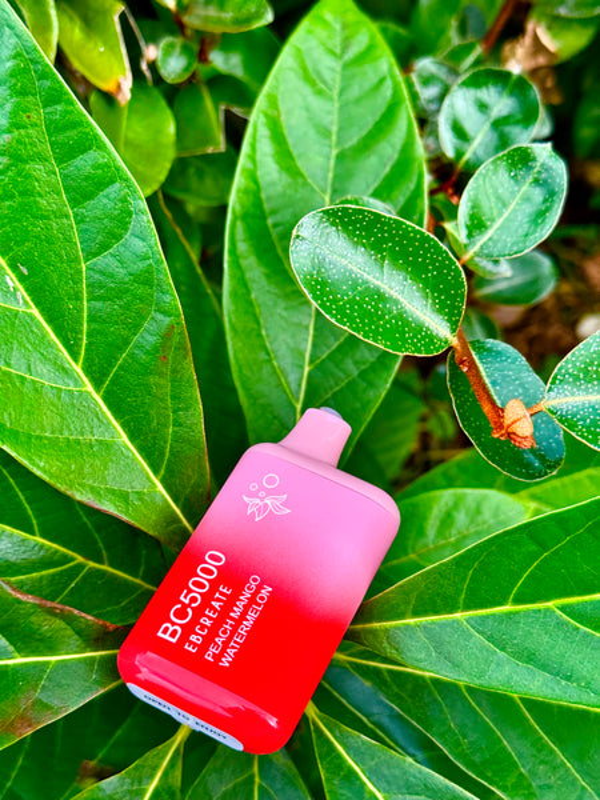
Determine whether the disposable vape device is narrower than 60 millimeters. Write 1 for yes and 0 for no.
1
gripper aperture needed for the oval leaf with white spots near column 380, row 278? (Unit: millimetres) Reply in plain English.
My estimate is 28 millimeters.
What's the biggest dimension of the disposable vape device? (Unit: millimetres) Reply in plain English.
About 74 millimeters.
